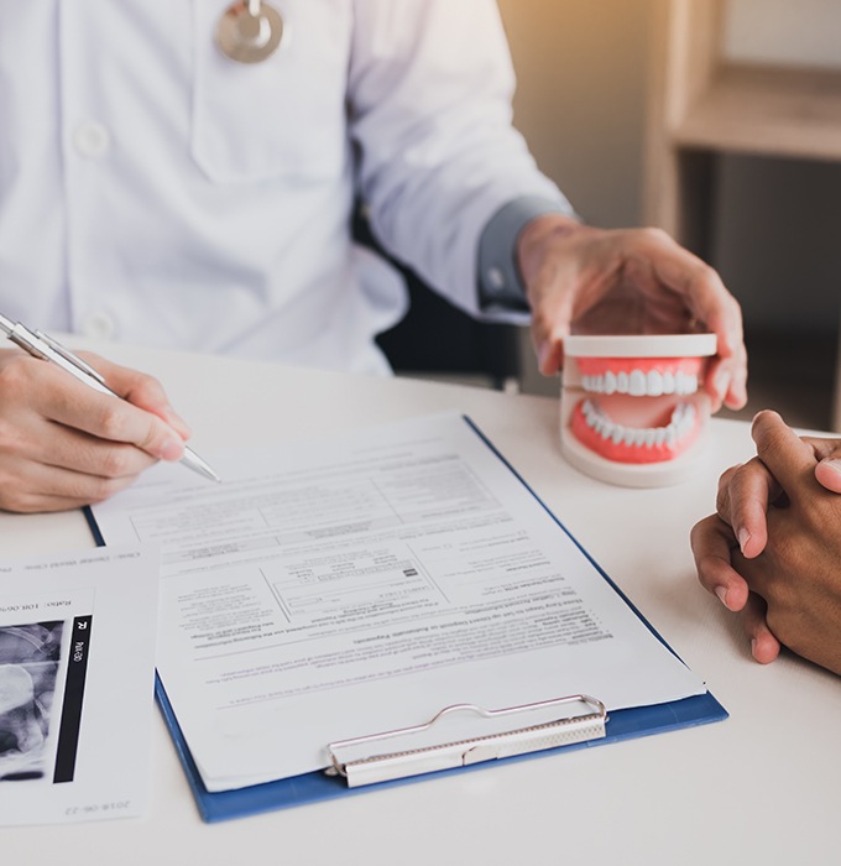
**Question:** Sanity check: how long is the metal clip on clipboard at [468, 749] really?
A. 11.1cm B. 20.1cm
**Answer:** A

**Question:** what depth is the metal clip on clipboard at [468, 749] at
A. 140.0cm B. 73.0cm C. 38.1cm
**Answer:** B

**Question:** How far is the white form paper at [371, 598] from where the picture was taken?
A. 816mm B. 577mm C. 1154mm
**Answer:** A

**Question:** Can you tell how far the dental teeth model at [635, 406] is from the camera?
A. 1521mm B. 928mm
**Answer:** B

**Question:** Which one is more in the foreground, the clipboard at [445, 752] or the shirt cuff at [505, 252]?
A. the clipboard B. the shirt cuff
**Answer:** A

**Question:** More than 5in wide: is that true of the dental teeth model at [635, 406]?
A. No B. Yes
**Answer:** A

